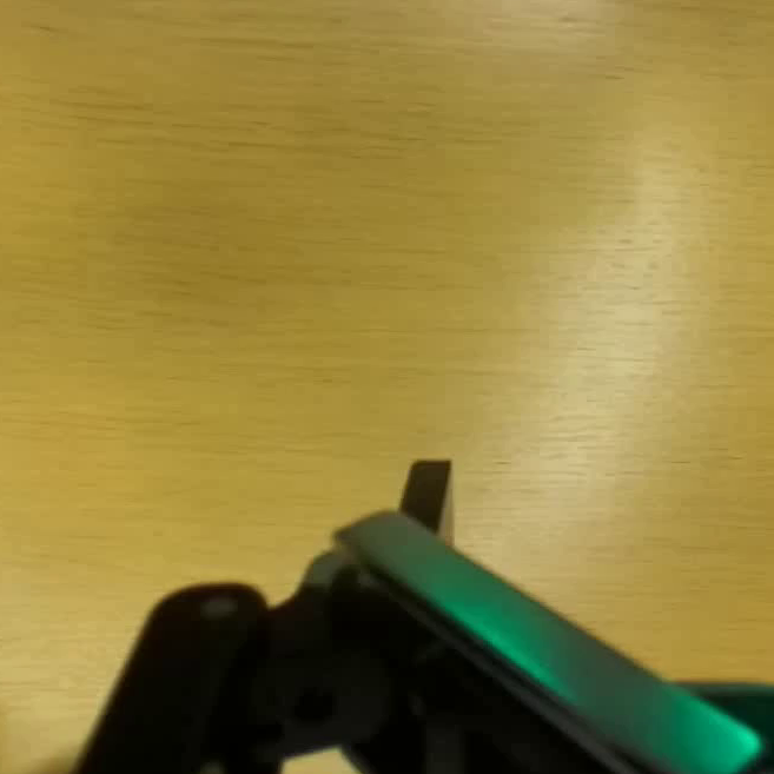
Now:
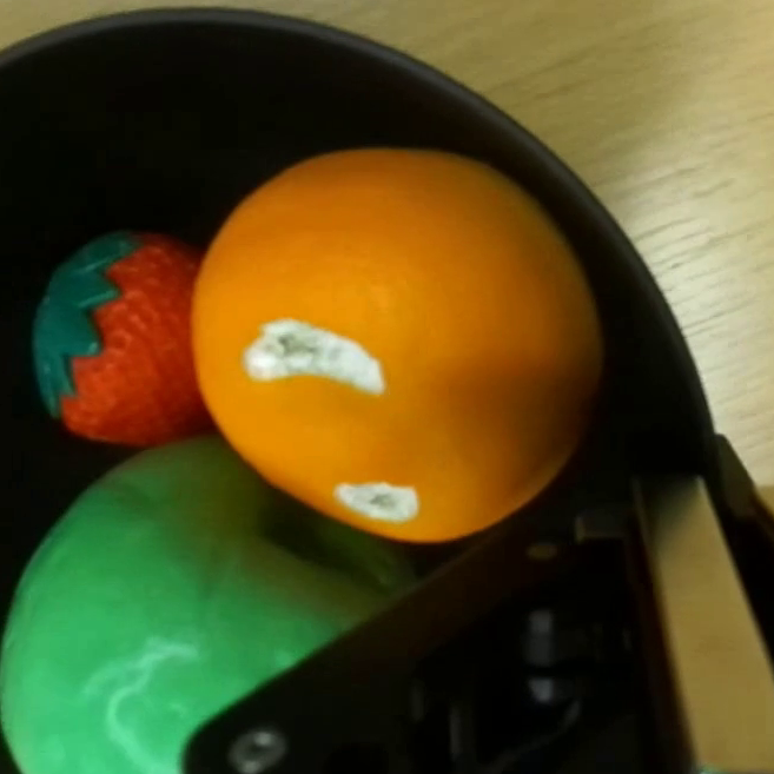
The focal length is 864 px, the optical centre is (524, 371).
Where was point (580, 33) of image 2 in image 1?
[369, 353]
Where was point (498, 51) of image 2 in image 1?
[321, 346]
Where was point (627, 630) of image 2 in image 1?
on the gripper
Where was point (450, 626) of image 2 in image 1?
on the gripper
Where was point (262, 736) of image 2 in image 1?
on the gripper
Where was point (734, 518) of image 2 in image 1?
on the gripper
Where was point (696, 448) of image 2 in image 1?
moved
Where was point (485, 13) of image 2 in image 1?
[320, 326]
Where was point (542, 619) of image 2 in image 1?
on the gripper
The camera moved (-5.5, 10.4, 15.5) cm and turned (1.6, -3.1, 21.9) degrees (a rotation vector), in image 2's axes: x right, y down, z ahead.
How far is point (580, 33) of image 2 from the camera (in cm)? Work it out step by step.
In image 1: (369, 353)
Lens distortion: small
Without the rotation = (369, 353) rotated by (-1.6, 3.1, -21.9) degrees = (425, 426)
Parallax in y = 426 - 33 = 393 px
Pixels from centre = 426 - 371 = 55 px
Depth = (focal length × move down - pixels from centre × move ahead) / parallax = (864 × 10.4 - 55 × 15.5) / 393 = (8985.6 - 852.5) / 393 = 8133.1 / 393 = 20.7 cm
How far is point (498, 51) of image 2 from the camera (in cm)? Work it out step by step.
In image 1: (321, 346)
Lens distortion: small
Without the rotation = (321, 346) rotated by (-1.6, 3.1, -21.9) degrees = (378, 438)
Parallax in y = 438 - 51 = 387 px
Pixels from centre = 438 - 371 = 67 px
Depth = (focal length × move down - pixels from centre × move ahead) / parallax = (864 × 10.4 - 67 × 15.5) / 387 = (8985.6 - 1038.5) / 387 = 7947.1 / 387 = 20.5 cm
